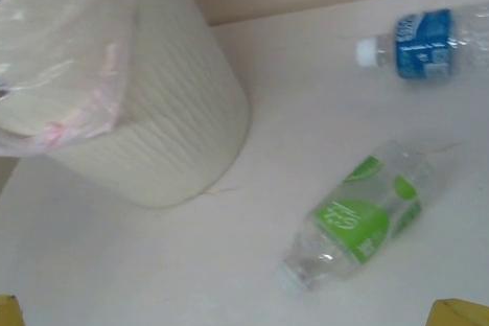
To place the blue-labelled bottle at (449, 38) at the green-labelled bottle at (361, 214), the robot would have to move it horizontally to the left in the image.
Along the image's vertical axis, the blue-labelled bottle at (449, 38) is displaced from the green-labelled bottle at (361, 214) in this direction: up.
